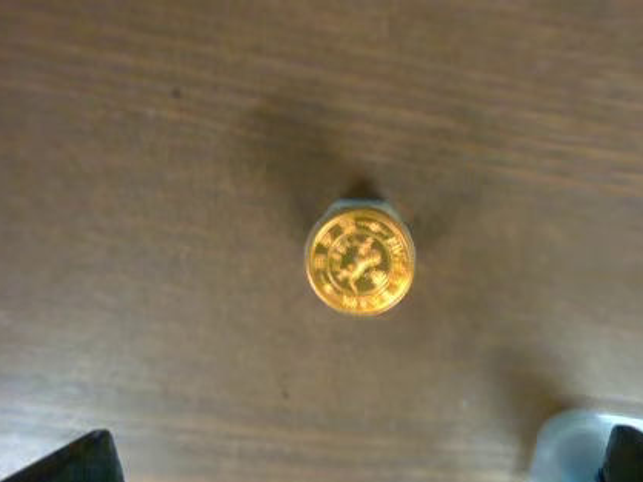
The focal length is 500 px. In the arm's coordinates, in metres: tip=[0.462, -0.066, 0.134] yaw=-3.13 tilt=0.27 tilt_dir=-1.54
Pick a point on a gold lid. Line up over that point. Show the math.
Gold lid: pixel (359, 248)
Where the gripper would land: (364, 322)
Error right in the image ≈ -0.002 m
Error up in the image ≈ 0.028 m
Image right, in the arm's axes = (cos(yaw), sin(yaw)) = (cos(-3.13), sin(-3.13)) = (-1.000, -0.012)
Image up, in the arm's axes = (-sin(yaw), cos(yaw)) = (0.012, -1.000)
Move = error right × image right + error up × image up = -0.002 × (-1.000, -0.012) + 0.028 × (0.012, -1.000) = (0.002, -0.028) m
New position = tip + move = (0.462, -0.066) + (0.002, -0.028) = (0.464, -0.094) m
Distance to move = √(0.002² + (-0.028)²) = 0.028 m
Lined up before moving (within 0.02 m)? 0.028 ≥ 0.02, so no
